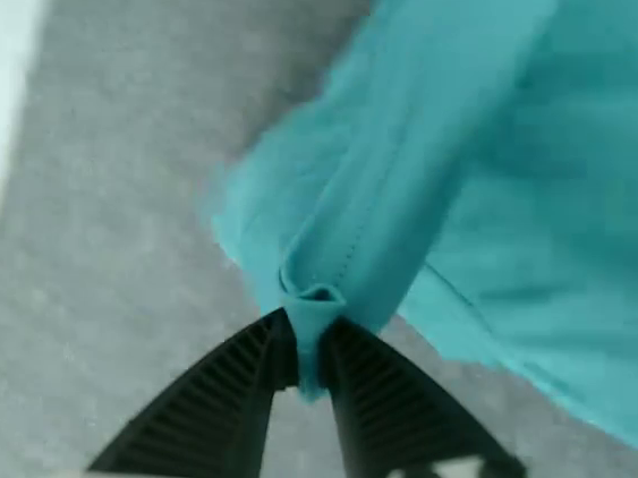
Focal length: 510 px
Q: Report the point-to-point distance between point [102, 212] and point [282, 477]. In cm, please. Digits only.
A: 15.9
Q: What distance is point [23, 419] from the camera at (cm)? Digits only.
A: 29.2
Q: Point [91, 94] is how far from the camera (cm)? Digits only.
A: 22.2
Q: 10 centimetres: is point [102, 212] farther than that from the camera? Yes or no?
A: Yes.
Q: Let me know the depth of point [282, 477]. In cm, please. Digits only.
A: 26.7
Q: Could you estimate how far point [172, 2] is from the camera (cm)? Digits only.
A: 20.1
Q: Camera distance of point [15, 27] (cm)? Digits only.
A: 22.3
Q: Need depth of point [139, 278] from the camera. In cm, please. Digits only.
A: 25.0
